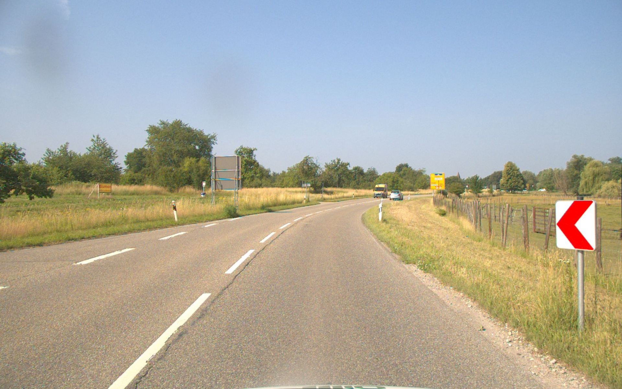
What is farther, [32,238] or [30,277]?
[32,238]

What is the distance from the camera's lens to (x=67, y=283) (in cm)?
861

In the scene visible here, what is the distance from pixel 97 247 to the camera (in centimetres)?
1436

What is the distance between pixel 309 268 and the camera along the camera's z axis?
34.3 ft

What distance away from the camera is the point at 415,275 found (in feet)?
32.1

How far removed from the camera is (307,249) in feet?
45.9

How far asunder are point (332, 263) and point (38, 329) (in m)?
6.47

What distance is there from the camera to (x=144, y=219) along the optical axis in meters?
25.7

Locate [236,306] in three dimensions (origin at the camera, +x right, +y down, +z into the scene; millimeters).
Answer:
(-1064, 1475, 7039)

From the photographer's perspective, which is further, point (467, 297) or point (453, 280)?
point (453, 280)

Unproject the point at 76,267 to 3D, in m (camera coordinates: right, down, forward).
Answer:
(-4.75, 1.44, 10.39)

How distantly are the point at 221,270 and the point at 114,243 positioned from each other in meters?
6.96

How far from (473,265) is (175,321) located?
701 cm

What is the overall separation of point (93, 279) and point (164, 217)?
19.0 meters

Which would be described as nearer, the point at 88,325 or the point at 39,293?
the point at 88,325

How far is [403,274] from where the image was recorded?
9.89 meters

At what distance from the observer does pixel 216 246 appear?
47.9 feet

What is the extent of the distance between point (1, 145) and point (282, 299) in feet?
88.8

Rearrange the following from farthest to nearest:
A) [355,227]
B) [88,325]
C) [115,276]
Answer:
1. [355,227]
2. [115,276]
3. [88,325]

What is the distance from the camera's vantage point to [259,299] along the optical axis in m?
7.45

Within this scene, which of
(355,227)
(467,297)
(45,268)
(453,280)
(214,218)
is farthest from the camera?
(214,218)

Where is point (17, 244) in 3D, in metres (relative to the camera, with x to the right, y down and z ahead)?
(-8.62, 1.47, 15.08)

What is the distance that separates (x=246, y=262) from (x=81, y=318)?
520 centimetres
